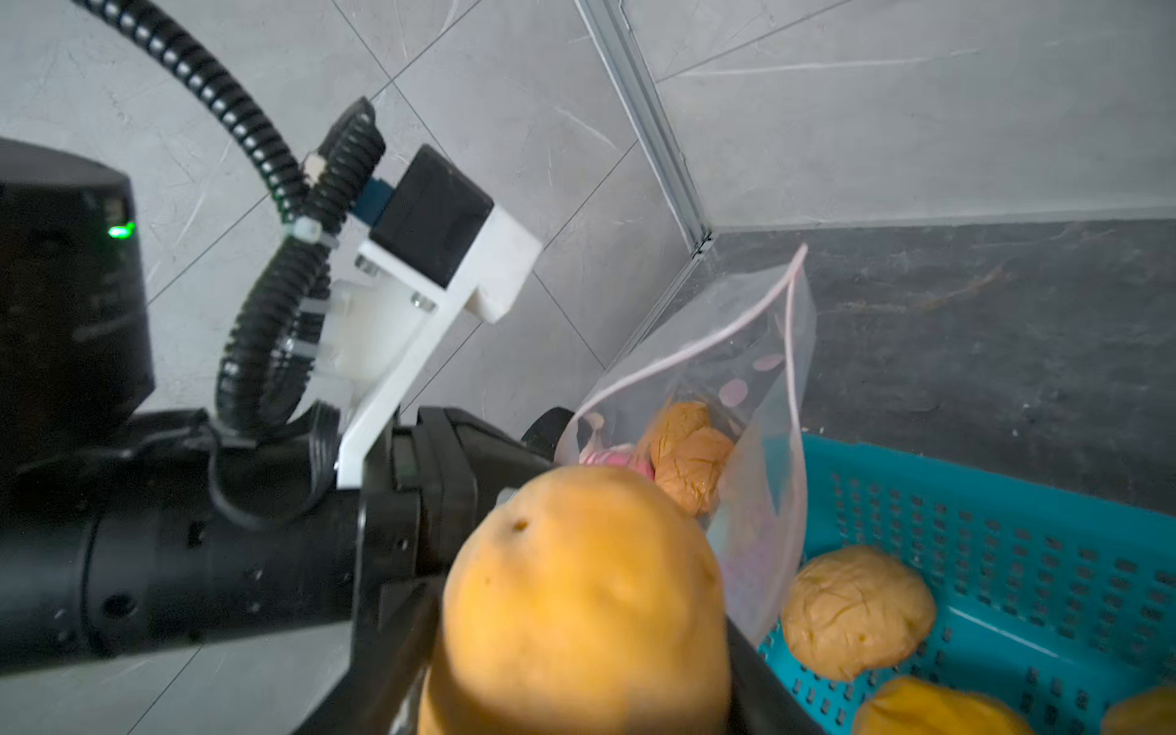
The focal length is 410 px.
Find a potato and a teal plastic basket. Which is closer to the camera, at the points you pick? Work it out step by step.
Potato: pixel (582, 641), depth ~ 6.4 cm
Teal plastic basket: pixel (1047, 568), depth ~ 20.9 cm
Compare the depths: 6.4 < 20.9
Closer: potato
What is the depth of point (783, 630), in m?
0.286
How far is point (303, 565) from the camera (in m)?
0.111
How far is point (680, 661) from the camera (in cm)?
6.4
